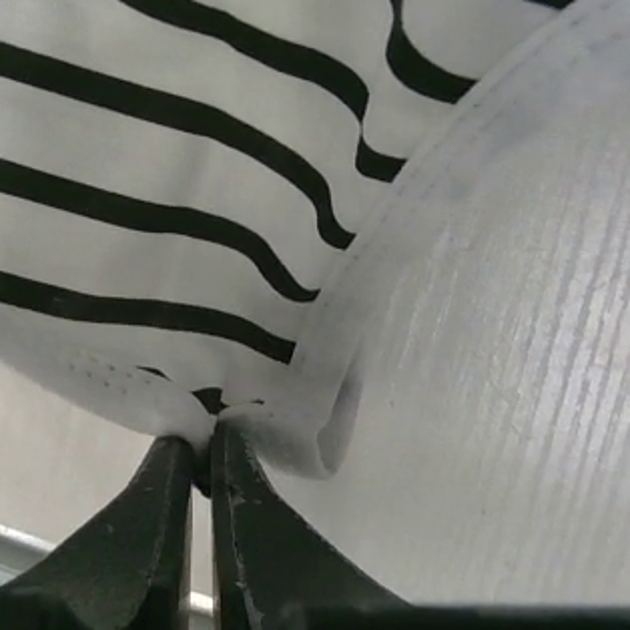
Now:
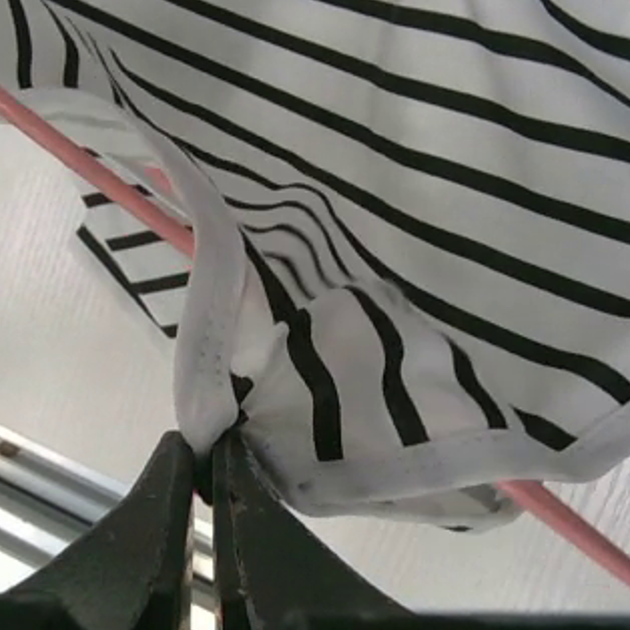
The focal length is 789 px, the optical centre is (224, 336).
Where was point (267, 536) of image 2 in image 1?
on the gripper
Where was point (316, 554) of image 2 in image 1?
on the gripper
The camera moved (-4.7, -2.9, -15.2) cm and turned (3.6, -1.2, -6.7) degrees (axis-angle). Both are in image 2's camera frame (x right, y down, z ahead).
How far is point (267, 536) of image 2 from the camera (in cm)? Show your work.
In image 1: it moves with the camera, so can't triangulate
Estimated depth ≈ 9.3 cm
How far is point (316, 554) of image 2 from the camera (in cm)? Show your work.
In image 1: it moves with the camera, so can't triangulate
Estimated depth ≈ 8.8 cm
